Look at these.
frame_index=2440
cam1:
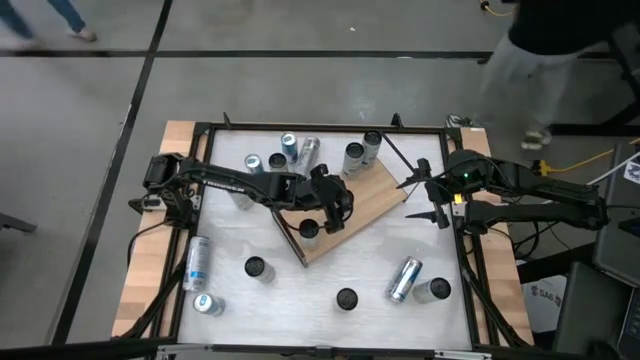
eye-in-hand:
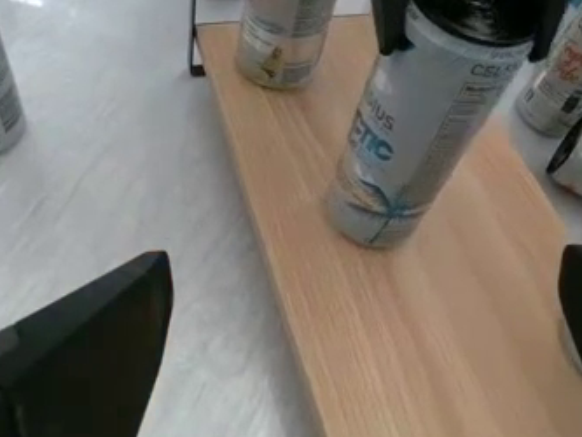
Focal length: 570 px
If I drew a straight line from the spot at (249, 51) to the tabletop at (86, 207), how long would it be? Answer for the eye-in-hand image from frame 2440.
14.3 centimeters
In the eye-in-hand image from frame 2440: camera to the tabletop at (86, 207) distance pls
36.1 centimeters
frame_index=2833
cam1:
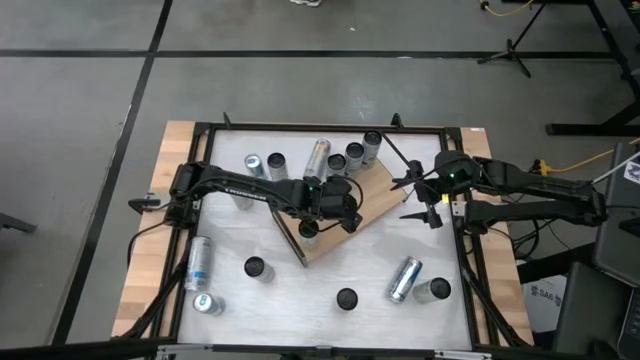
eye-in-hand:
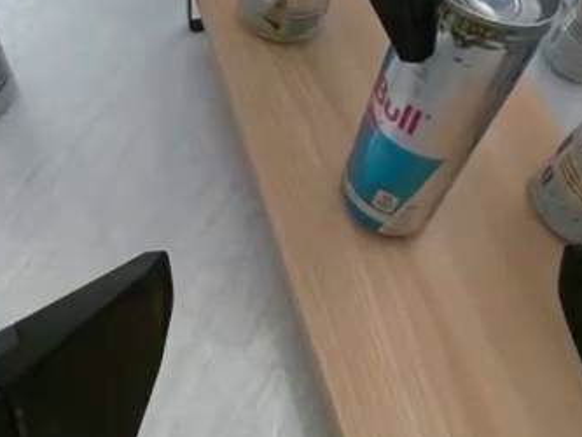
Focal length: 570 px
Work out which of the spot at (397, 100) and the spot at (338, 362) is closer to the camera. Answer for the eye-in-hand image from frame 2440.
the spot at (397, 100)
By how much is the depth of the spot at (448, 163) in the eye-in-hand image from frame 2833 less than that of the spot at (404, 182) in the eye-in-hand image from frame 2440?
3.5 centimeters
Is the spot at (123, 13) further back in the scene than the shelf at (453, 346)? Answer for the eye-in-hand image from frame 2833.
yes
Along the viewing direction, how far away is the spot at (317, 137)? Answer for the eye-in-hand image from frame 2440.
36.5 centimeters
